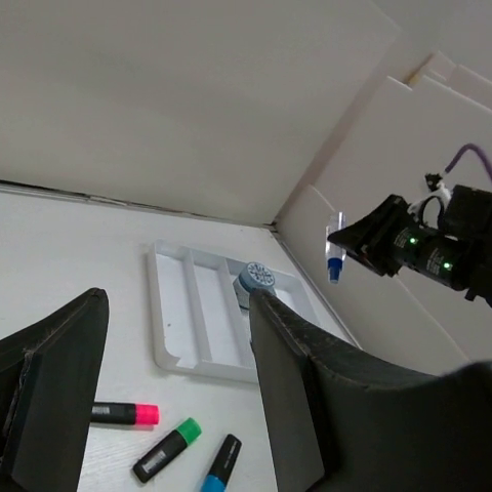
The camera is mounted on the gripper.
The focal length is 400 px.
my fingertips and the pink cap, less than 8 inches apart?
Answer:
No.
